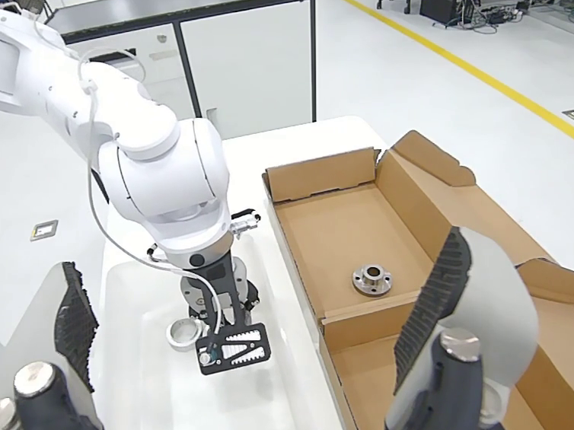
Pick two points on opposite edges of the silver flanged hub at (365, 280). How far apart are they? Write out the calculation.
Real size ≈ 5.7 cm
Opposite edges: (352, 280), (391, 280)
Size in the image = 391 - 352 = 39 px
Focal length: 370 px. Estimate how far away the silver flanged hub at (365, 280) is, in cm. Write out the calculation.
Distance from the camera = focal length · real size / size in the image = 370 · 5.7 / 39 = 54.1 cm
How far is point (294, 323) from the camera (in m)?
0.500
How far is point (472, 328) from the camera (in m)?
0.081
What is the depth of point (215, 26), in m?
0.949
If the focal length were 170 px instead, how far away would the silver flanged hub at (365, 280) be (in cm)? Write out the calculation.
Distance from the camera = focal length · real size / size in the image = 170 · 5.7 / 39 = 24.8 cm
